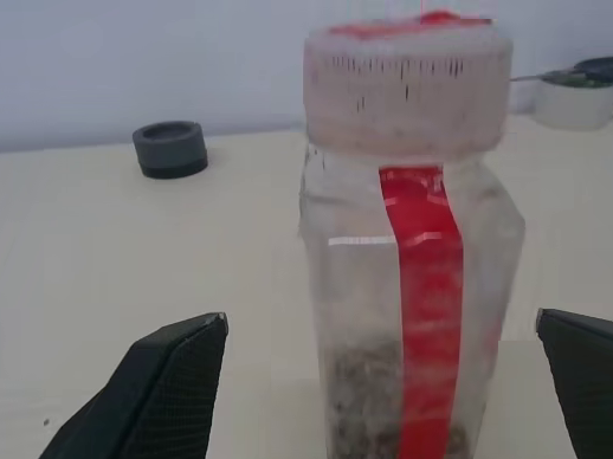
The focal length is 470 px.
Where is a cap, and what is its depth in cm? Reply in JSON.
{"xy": [172, 150], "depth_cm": 41.5}
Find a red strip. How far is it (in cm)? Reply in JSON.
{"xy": [430, 243], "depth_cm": 9.0}
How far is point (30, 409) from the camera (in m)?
0.21
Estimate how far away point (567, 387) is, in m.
0.09
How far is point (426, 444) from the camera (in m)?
0.12
